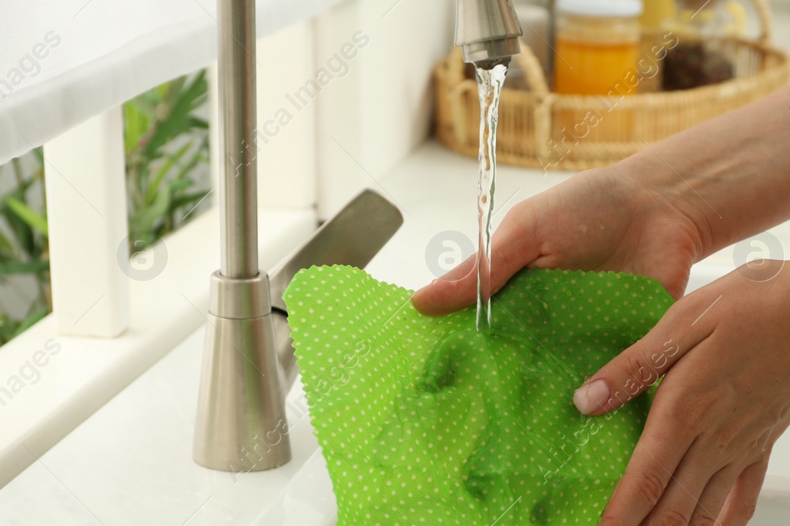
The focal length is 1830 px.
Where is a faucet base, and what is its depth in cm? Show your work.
Location: (241, 395)
Edges: (219, 274), (243, 471)
Apparent span = √((243 - 219)² + (471 - 274)²) = 198 px
Actual span ≈ 10.4 cm
Distance = focal length · actual span / apparent span = 1830 · 10.4 / 198 = 96.1 cm
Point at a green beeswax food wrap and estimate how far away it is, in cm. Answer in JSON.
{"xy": [470, 473], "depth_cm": 87.5}
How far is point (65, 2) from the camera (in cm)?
95.7
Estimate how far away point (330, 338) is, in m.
0.899
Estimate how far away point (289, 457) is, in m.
0.997
